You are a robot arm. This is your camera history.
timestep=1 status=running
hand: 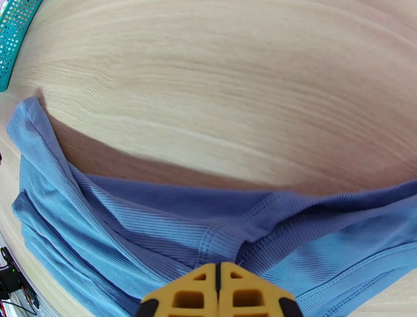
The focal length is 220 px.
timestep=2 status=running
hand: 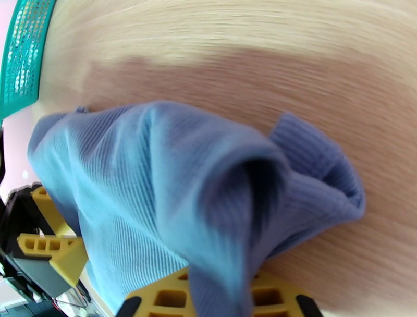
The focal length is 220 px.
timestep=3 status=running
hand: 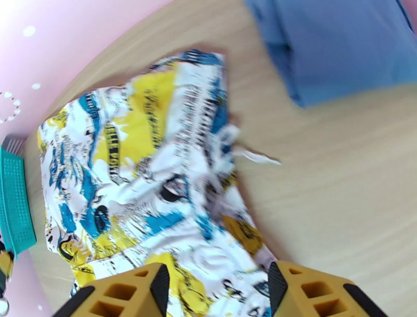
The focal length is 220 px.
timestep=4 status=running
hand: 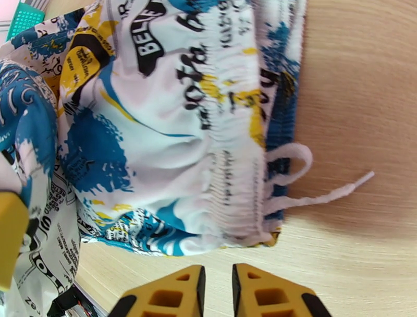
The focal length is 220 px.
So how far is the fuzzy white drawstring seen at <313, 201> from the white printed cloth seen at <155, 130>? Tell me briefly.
roughly 8.7 centimetres
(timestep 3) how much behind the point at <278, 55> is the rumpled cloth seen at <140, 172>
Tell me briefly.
Approximately 5.2 centimetres.
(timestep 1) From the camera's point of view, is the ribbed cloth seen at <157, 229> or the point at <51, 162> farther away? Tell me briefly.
The more distant is the point at <51, 162>.
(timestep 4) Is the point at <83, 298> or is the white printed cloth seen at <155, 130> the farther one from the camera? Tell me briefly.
The farther one is the point at <83, 298>.
